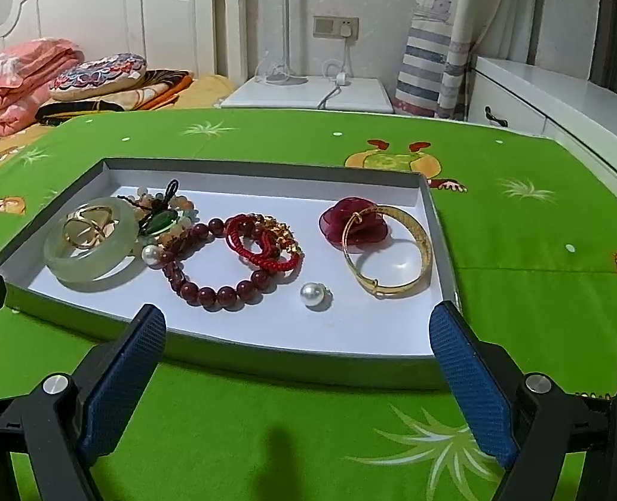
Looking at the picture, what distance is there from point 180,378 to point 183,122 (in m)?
0.390

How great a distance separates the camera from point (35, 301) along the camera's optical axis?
0.174m

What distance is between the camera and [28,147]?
0.420m

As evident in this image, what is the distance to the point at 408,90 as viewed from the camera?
1.037m

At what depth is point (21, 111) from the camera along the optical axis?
98.2 centimetres

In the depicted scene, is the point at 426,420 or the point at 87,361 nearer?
the point at 87,361

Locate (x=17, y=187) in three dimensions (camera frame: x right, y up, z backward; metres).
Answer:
(-0.337, 0.063, -0.326)

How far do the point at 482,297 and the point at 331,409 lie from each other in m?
0.123

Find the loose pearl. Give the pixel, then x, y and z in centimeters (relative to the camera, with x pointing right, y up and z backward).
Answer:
(315,294), at (0.4, -2.6, -21.6)

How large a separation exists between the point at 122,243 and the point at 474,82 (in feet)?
2.993

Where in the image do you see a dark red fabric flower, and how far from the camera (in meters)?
[343, 215], 0.249 meters

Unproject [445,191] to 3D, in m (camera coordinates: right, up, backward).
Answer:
(0.127, 0.053, -0.323)

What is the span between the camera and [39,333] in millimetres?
185

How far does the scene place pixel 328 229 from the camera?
25.4 cm

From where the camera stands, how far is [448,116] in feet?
2.907

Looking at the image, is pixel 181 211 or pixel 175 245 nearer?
pixel 175 245

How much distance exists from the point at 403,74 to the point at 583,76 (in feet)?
1.931

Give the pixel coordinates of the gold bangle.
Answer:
(387,257)

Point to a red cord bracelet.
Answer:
(261, 245)

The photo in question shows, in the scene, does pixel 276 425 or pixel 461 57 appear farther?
pixel 461 57

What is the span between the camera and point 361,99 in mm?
1077
